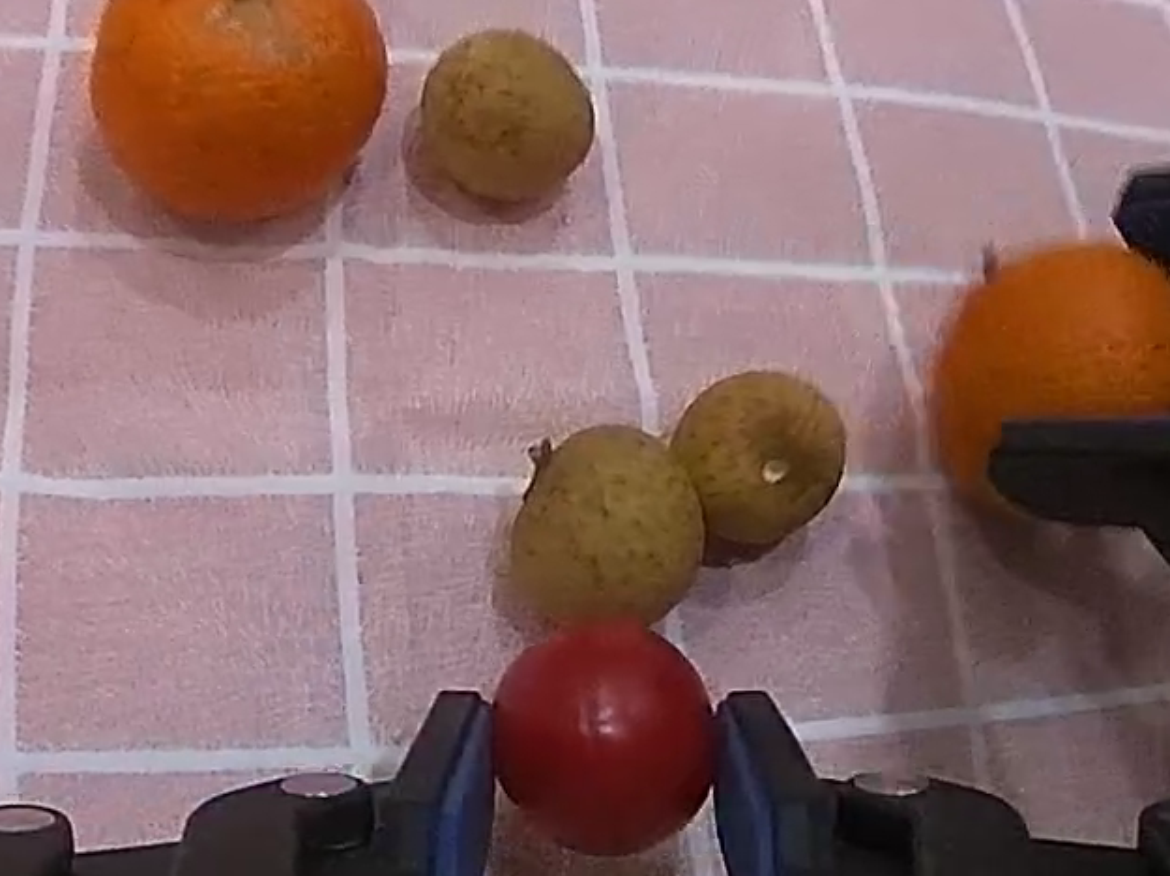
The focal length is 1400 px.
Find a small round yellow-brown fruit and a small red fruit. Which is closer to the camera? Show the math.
Small round yellow-brown fruit: pixel (607, 536), depth ≈ 17.8 cm
Small red fruit: pixel (607, 721), depth ≈ 14.2 cm
Depths: 14.2 < 17.8
Answer: small red fruit
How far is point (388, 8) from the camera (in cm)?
23.1
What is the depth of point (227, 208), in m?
0.193
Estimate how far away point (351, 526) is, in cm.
19.1
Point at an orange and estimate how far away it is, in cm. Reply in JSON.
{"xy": [233, 55], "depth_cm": 17.9}
